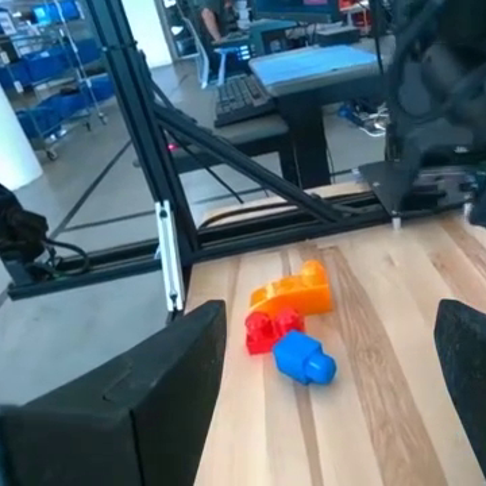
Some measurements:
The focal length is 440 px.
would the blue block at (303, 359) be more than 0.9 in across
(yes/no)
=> yes
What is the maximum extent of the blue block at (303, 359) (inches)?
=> 2.5 in
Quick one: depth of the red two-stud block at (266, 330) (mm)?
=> 457 mm
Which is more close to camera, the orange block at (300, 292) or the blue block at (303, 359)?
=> the blue block
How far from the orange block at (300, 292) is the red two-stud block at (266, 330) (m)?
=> 0.061 m
